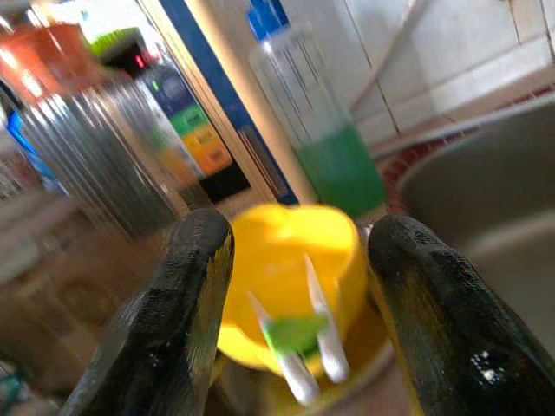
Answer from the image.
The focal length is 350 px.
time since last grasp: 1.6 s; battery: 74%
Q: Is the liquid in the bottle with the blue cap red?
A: No, the liquid is green.
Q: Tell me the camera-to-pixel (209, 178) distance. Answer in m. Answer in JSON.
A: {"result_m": 0.342}
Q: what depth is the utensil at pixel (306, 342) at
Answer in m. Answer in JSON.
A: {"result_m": 0.136}
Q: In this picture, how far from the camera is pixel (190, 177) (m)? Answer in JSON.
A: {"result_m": 0.335}
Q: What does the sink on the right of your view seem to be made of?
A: It seems to be made of metal.
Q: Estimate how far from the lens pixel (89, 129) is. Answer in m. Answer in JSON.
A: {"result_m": 0.274}
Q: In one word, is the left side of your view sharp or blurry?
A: Blurry
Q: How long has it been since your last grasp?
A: 1.6 seconds
